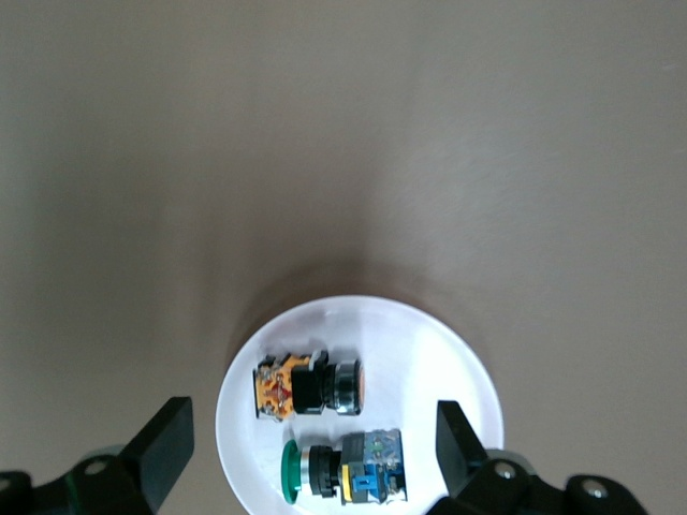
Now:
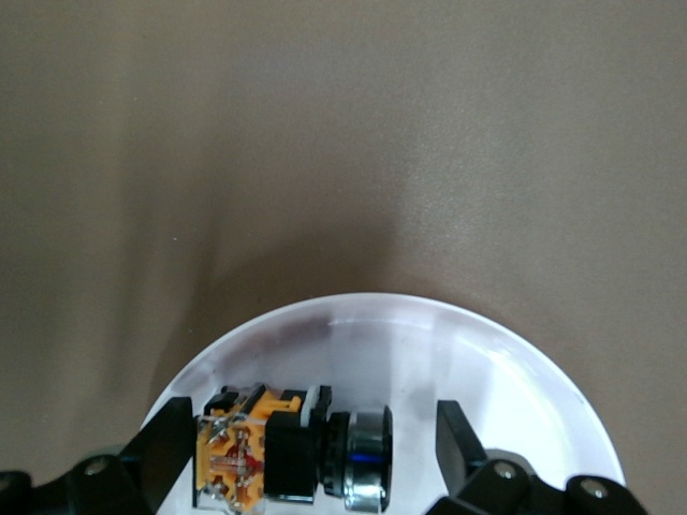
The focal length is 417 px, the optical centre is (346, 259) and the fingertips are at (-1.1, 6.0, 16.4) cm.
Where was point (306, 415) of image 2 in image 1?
[312, 365]
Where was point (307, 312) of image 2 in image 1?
[312, 308]
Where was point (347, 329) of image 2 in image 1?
[335, 317]
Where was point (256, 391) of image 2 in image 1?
[285, 356]
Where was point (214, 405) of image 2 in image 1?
[263, 364]
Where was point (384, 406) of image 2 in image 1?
[356, 359]
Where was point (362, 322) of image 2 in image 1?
[343, 312]
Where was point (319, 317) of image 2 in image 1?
[318, 310]
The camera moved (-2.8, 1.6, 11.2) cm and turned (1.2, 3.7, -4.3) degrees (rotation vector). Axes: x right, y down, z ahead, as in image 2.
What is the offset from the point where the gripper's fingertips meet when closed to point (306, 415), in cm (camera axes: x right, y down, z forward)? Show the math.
Same point in image 1: (312, 365)
Lens distortion: small
Corrected for the turn = (312, 365) rotated by (-1.2, -3.7, 4.3) degrees = (276, 371)
Parallax in y = 371 - 415 = -44 px
Pixels from centre = 371 - 259 = 112 px
Depth = (focal length * move down - pixels from centre * move ahead) / parallax = (417 * 1.6 - 112 * 11.2) / (-44) = (667.2 - 1254.4) / (-44) = -587.2 / (-44) = 13.3 cm
Right of the camera = (x - centre x) * depth / focal length = (306 - 346) * 13.3 / 417 = -1.3 cm
Down from the camera = (y - centre y) * depth / focal length = (415 - 259) * 13.3 / 417 = 5.0 cm
Offset = (right, down, depth) - fingertips = (-1.3, 5.0, 13.3) - (-1.1, 6.0, 16.4) = (-0.2, -1.0, -3.1) cm
Is that point where the fingertips would close? maybe
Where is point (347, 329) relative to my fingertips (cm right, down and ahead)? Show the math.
Same point in image 1: (335, 317)
Lens distortion: small
Corrected for the turn = (335, 317) rotated by (-1.2, -3.7, 4.3) degrees = (303, 324)
Parallax in x = 303 - 347 = -44 px
Pixels from centre = 303 - 346 = -43 px
Depth = (focal length * move right - pixels from centre * move ahead) / parallax = (417 * (-2.8) - (-43) * 11.2) / (-44) = (-1167.6 - (-481.6)) / (-44) = -686 / (-44) = 15.6 cm
Right of the camera = (x - centre x) * depth / focal length = (347 - 346) * 15.6 / 417 = 0.0 cm
Down from the camera = (y - centre y) * depth / focal length = (329 - 259) * 15.6 / 417 = 2.6 cm
Offset = (right, down, depth) - fingertips = (0.0, 2.6, 15.6) - (-1.1, 6.0, 16.4) = (1.1, -3.4, -0.8) cm
Is that point where the fingertips would close? no
